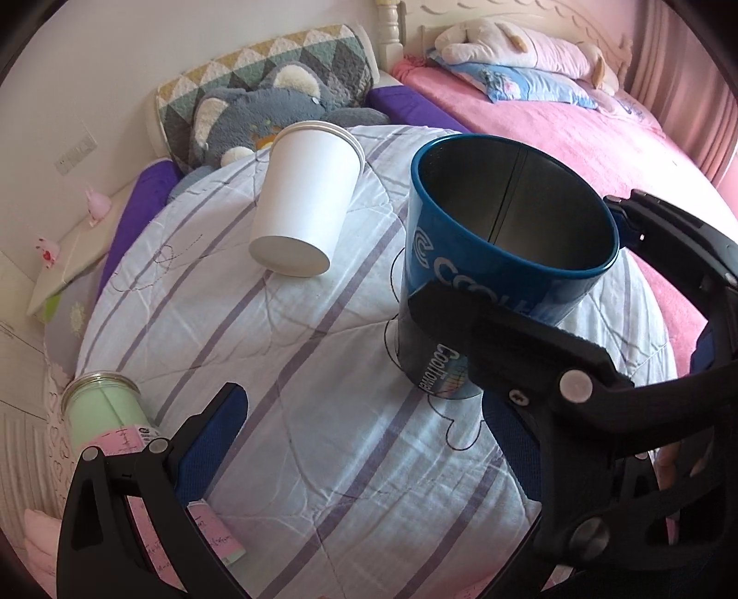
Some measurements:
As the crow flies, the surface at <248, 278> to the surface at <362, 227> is 3.5 in.
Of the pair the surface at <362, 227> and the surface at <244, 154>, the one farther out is the surface at <244, 154>.
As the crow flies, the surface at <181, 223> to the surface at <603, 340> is 14.5 in.
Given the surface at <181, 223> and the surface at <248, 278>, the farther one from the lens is the surface at <181, 223>.
